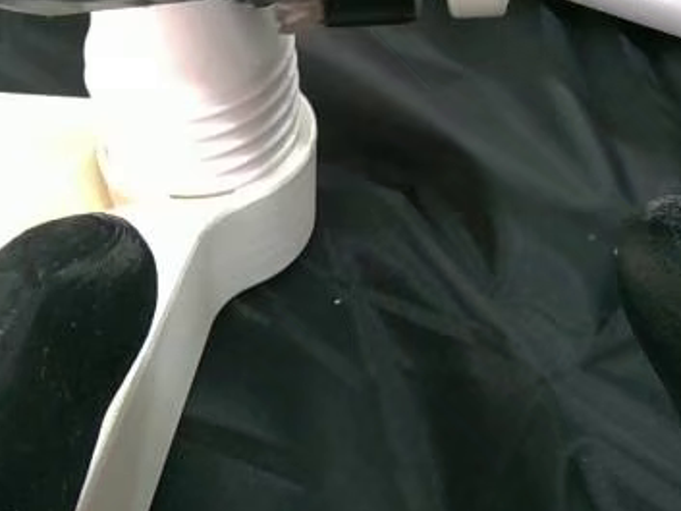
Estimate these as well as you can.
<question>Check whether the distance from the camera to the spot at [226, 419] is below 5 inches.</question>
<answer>No.</answer>
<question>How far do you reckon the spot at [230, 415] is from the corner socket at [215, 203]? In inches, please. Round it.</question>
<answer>2 inches.</answer>
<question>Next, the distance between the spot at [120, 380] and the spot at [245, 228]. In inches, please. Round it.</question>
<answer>5 inches.</answer>
